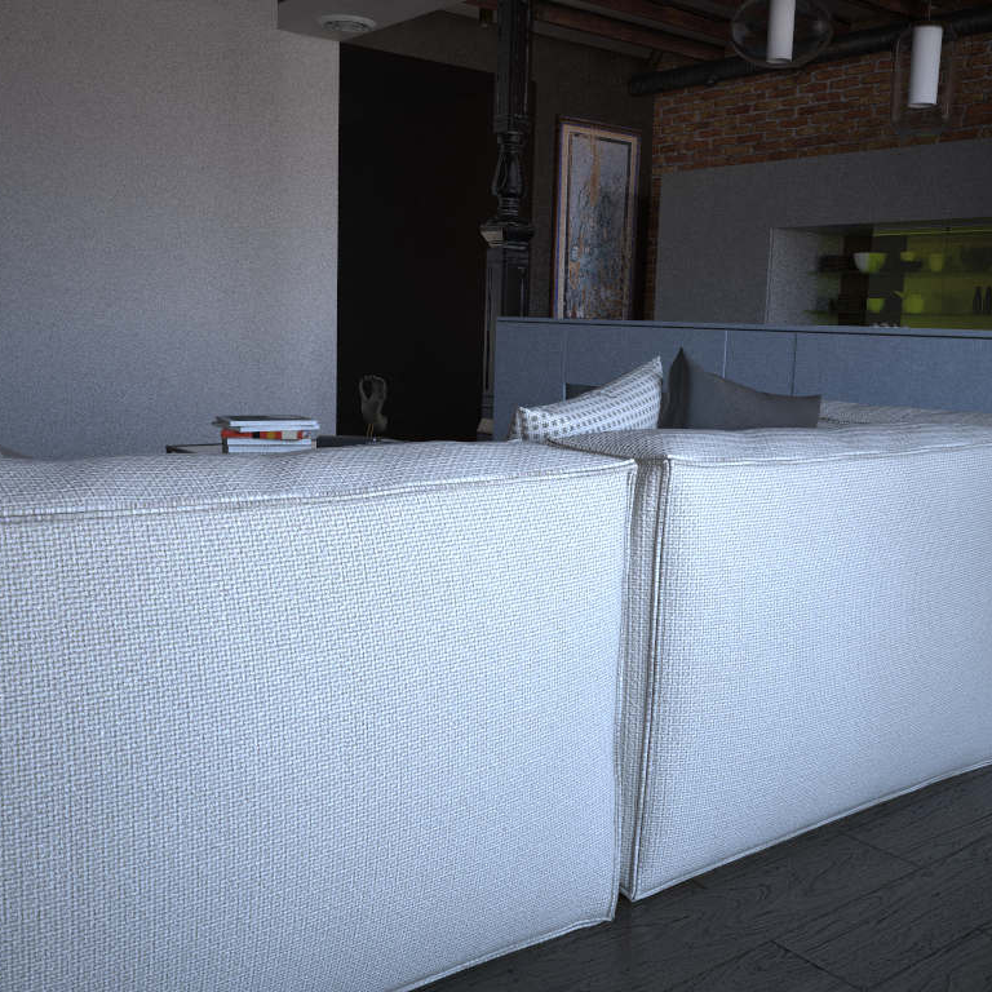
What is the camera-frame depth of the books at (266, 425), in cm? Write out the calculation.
Edges: (214, 425), (319, 426)
Actual size parallel to the image plane: about 32.2 cm
Size in the image = sqrt((319 - 214)^2 + (426 - 425)^2) = 105 px
Focal length: about 1150 px
Depth = focal length * actual size / size in the image = 1150 * 32.2 / 105 = 352.7 cm
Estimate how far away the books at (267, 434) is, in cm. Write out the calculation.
Edges: (220, 434), (312, 435)
Actual size parallel to the image plane: about 28.2 cm
Size in the image = sqrt((312 - 220)^2 + (435 - 434)^2) = 92 px
Depth = focal length * actual size / size in the image = 1150 * 28.2 / 92 = 352.5 cm
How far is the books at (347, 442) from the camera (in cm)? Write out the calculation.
Edges: (315, 441), (378, 441)
Actual size parallel to the image plane: about 20.5 cm
Size in the image = 378 - 315 = 63 px
Depth = focal length * actual size / size in the image = 1150 * 20.5 / 63 = 374.2 cm
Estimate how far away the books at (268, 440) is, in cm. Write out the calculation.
Edges: (223, 439), (316, 439)
Actual size parallel to the image plane: about 28.7 cm
Size in the image = 316 - 223 = 93 px
Depth = focal length * actual size / size in the image = 1150 * 28.7 / 93 = 354.9 cm
